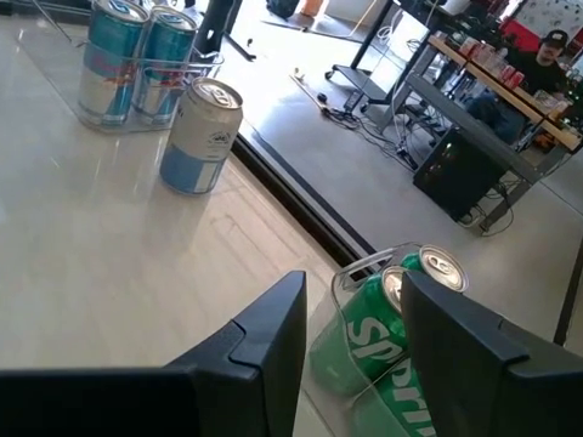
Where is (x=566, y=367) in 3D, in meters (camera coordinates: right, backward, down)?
(0.040, -0.054, 0.022)

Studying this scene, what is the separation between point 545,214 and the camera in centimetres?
403.4

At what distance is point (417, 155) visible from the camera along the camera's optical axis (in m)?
3.390

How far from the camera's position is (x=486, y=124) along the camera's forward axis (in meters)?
2.808

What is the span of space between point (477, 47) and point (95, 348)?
101.59 inches

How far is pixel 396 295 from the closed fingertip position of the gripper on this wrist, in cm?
20.7

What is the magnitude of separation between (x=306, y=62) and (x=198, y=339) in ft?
13.580

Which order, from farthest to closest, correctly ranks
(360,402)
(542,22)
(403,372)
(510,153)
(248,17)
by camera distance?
(248,17) > (510,153) > (542,22) > (360,402) > (403,372)

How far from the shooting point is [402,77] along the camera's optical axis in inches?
153.03

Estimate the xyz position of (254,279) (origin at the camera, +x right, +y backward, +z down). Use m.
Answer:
(-0.038, -0.427, 0.066)

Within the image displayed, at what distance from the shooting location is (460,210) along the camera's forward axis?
9.535 feet

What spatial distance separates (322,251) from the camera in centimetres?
51.0

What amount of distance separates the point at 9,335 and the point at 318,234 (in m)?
0.335

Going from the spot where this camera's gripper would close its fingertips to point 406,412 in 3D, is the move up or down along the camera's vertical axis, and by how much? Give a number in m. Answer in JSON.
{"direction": "down", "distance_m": 0.126}

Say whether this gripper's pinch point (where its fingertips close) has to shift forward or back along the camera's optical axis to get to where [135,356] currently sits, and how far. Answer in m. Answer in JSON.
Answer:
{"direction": "forward", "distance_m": 0.209}

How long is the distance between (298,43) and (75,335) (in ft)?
15.120

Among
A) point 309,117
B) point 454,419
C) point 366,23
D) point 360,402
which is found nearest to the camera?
point 454,419

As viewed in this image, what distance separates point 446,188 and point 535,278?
95.5cm

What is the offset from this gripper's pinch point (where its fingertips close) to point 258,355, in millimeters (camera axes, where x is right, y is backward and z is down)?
(-24, 45, 3)

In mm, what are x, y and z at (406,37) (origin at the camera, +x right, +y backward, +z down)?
(1246, -4169, -1962)

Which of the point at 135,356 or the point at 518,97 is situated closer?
the point at 135,356

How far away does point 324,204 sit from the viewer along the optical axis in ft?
7.569

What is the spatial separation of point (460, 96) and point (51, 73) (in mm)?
2909

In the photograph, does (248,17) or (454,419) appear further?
(248,17)

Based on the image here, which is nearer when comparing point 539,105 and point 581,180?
point 539,105

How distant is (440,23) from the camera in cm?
233.5

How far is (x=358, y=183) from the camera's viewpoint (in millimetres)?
2686
